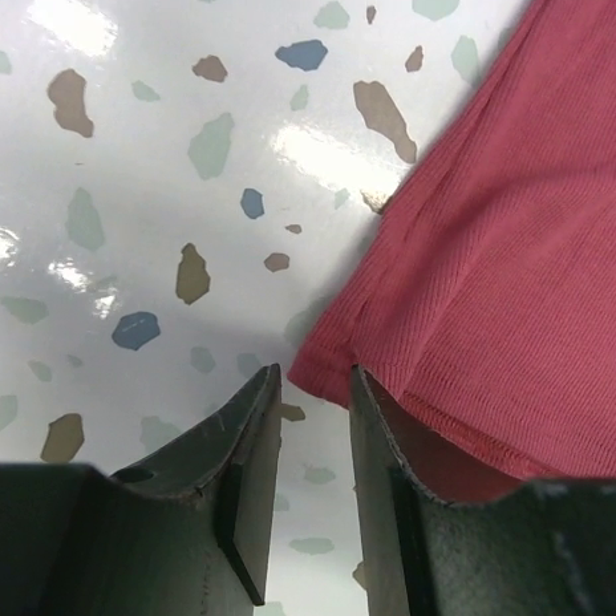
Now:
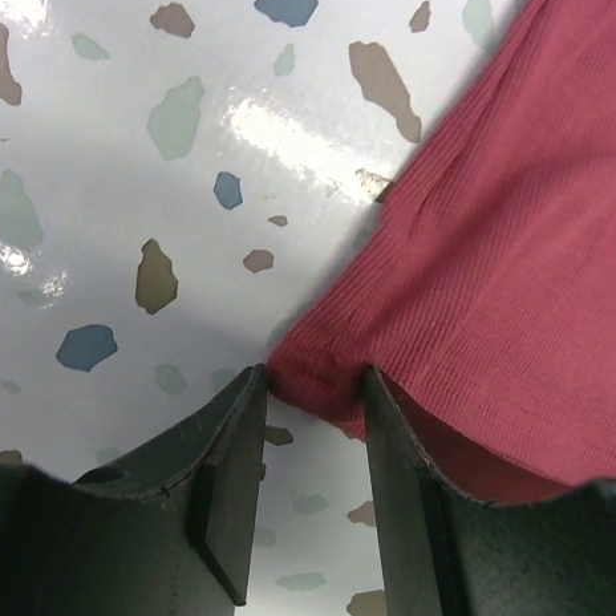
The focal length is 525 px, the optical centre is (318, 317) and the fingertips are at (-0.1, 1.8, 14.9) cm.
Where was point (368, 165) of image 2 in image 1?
[370, 182]
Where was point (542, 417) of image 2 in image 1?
[532, 408]
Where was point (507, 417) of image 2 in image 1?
[499, 406]
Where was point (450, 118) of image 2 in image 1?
[440, 142]
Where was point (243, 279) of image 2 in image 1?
[264, 277]
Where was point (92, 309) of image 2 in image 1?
[141, 299]
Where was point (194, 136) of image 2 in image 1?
[225, 159]
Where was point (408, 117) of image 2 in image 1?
[405, 142]
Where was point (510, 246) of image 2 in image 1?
[496, 252]
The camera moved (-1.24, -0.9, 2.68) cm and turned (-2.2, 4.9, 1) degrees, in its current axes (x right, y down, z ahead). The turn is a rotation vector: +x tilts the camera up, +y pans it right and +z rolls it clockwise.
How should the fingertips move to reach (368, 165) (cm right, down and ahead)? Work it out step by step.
Match in image 1: (370, 182)
Lens distortion: small
Without the rotation = (370, 182) rotated by (2.2, -4.9, -1) degrees = (323, 160)
Disparity in x = 323 - 368 = -45 px
Pixels from centre = 323 - 318 = 5 px
Depth = (focal length * move right - pixels from centre * move ahead) / disparity = (525 * (-1.24) - 5 * 2.68) / (-45) = (-651 - 13.4) / (-45) = -664.4 / (-45) = 14.8 cm
Right of the camera = (x - centre x) * depth / focal length = (368 - 318) * 14.8 / 525 = 1.4 cm
Down from the camera = (y - centre y) * depth / focal length = (165 - 317) * 14.8 / 525 = -4.3 cm
From the fingertips = (right, down, depth) - fingertips = (1.4, -4.3, 14.8) - (-0.1, 1.8, 14.9) = (1.5, -6.1, -0.1) cm
Would the fingertips close on that exact spot? no
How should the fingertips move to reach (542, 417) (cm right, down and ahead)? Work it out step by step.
Match in image 1: (532, 408)
Lens distortion: small
Without the rotation = (532, 408) rotated by (2.2, -4.9, -1) degrees = (482, 382)
Disparity in x = 482 - 542 = -60 px
Pixels from centre = 482 - 318 = 164 px
Depth = (focal length * move right - pixels from centre * move ahead) / disparity = (525 * (-1.24) - 164 * 2.68) / (-60) = (-651 - 439.52) / (-60) = -1090.52 / (-60) = 18.2 cm
Right of the camera = (x - centre x) * depth / focal length = (542 - 318) * 18.2 / 525 = 7.8 cm
Down from the camera = (y - centre y) * depth / focal length = (417 - 317) * 18.2 / 525 = 3.5 cm
From the fingertips = (right, down, depth) - fingertips = (7.8, 3.5, 18.2) - (-0.1, 1.8, 14.9) = (7.9, 1.7, 3.3) cm
Would the fingertips close on that exact spot? no
